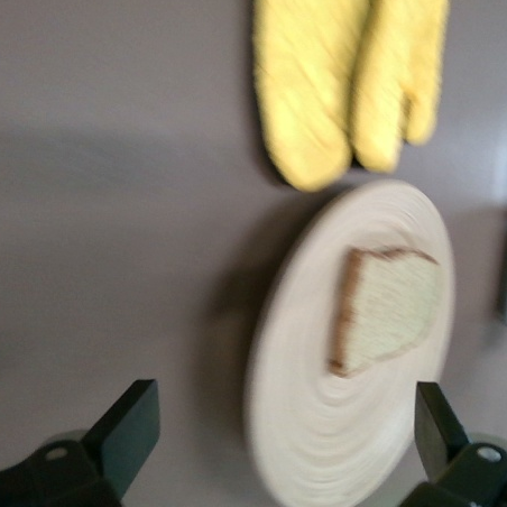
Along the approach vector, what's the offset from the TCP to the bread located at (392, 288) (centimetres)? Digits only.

26

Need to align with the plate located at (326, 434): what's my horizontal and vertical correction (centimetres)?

right by 2, then down by 13

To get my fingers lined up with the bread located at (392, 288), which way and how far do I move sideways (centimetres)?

right by 9

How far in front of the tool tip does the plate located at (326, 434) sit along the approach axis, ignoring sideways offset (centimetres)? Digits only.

22

